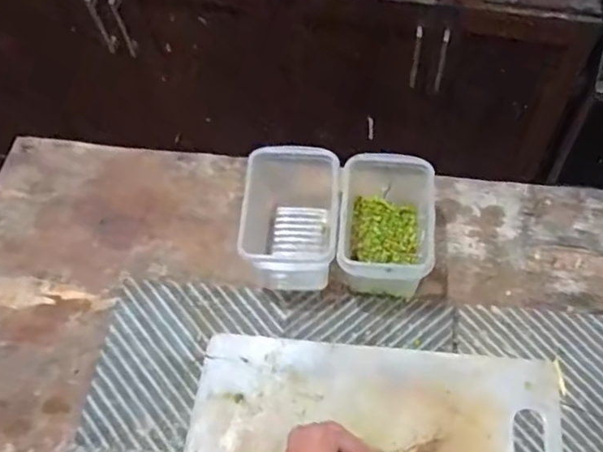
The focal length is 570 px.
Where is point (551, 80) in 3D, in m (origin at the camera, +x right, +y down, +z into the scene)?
(0.539, -0.312, 1.203)

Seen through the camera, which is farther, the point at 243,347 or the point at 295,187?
the point at 295,187

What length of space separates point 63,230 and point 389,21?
2.653ft

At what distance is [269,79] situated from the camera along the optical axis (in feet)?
4.55

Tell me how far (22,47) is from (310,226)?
951 millimetres

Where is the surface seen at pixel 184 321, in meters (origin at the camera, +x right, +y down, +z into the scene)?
(-0.132, 0.114, 0.686)

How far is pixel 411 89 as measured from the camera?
130.5 cm

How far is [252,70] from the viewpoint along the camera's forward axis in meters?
1.39

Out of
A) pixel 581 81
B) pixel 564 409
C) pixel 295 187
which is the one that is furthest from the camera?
pixel 581 81

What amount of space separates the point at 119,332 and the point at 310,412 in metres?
0.24

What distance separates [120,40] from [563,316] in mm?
1150

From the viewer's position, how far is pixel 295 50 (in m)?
1.35

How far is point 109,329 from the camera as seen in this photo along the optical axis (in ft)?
2.27

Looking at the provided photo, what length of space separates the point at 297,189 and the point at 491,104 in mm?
670

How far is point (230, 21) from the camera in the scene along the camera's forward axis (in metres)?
1.36

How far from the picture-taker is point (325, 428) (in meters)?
0.53

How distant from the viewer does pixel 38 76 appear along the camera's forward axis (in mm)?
1440

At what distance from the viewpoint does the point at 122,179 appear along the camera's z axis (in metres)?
0.81

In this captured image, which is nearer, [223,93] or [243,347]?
[243,347]

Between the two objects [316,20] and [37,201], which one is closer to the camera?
[37,201]

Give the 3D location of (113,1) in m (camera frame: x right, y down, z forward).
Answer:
(-0.382, -0.464, 1.351)

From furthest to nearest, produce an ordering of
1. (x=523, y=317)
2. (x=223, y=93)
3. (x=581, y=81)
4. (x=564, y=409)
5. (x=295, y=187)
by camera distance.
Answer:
(x=223, y=93), (x=581, y=81), (x=295, y=187), (x=523, y=317), (x=564, y=409)

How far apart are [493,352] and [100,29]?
3.777 ft
